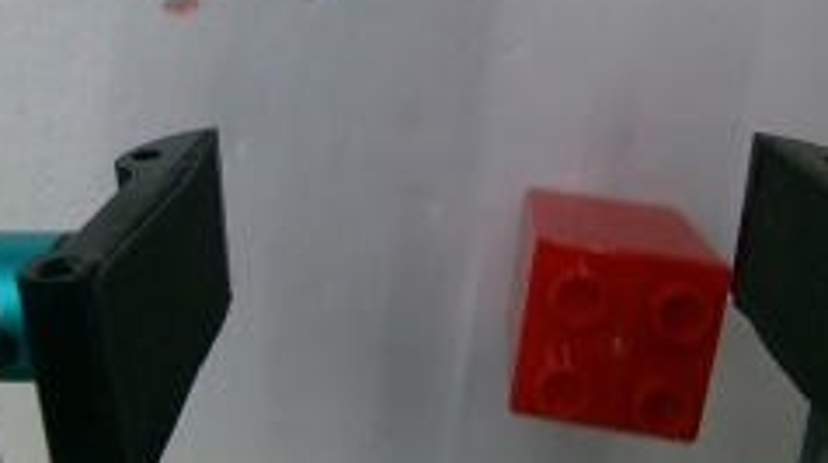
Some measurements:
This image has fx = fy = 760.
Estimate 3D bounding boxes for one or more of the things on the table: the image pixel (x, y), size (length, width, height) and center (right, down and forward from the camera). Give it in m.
1. red toy block: [617, 308]; [0.033, 0.032, 0.043]; [0.034, 0.011, 0.142] m

